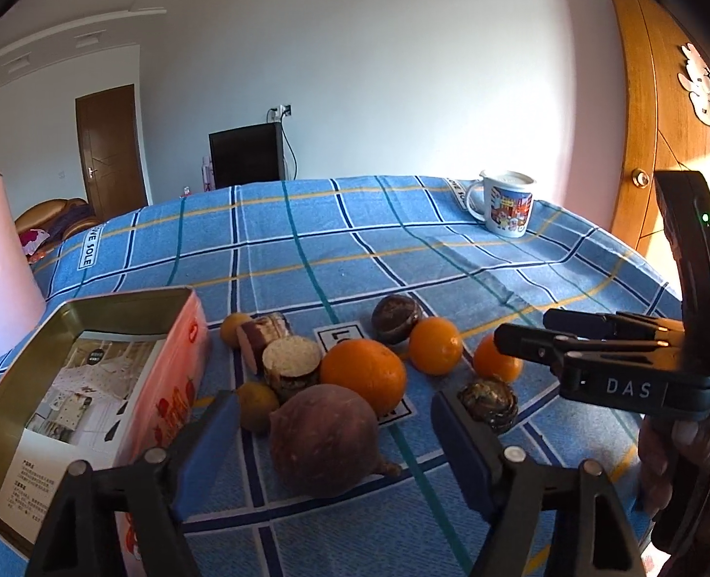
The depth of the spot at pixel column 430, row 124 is 112.4 cm.
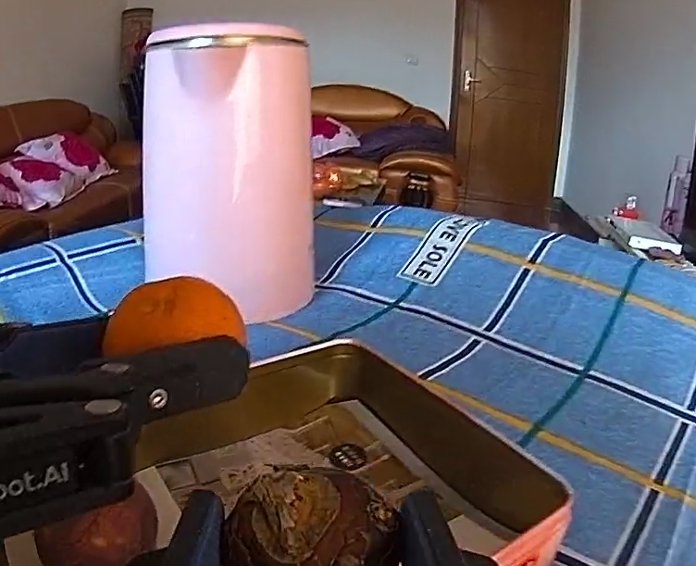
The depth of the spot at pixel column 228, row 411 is 26.2 cm.
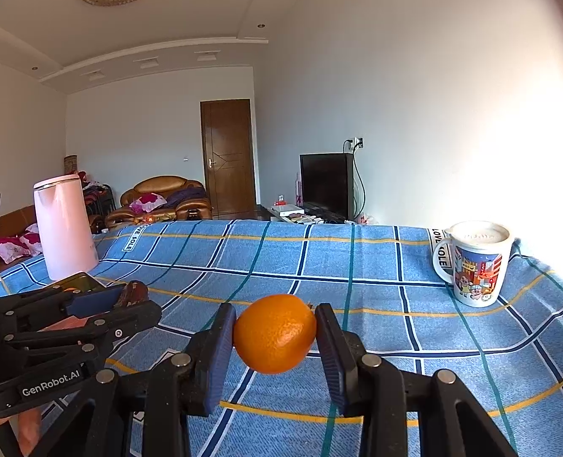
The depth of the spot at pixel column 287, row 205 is 252.9 cm.
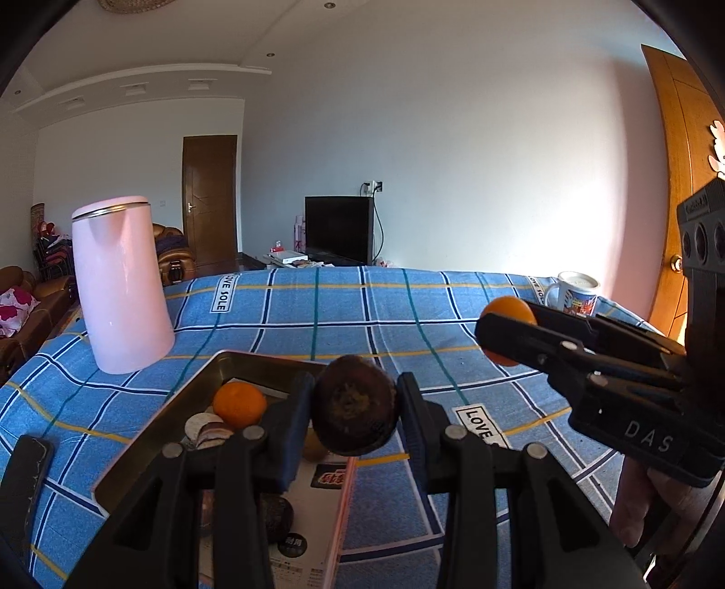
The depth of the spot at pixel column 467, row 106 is 107.0 cm.
